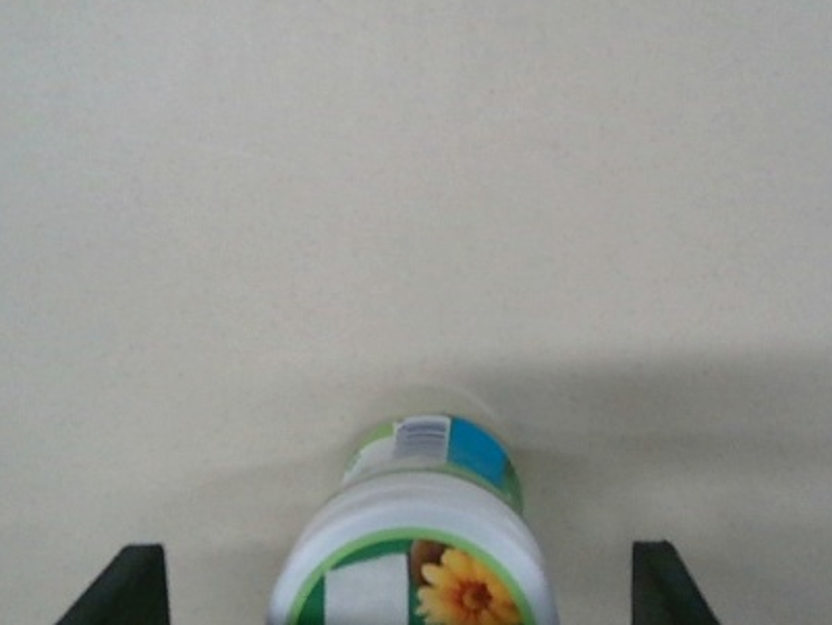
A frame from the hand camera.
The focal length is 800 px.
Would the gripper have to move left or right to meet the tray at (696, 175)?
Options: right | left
right
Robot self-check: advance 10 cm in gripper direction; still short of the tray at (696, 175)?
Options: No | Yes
No
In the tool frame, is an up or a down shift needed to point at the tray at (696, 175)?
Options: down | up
up
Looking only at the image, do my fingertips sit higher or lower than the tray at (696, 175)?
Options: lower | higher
lower
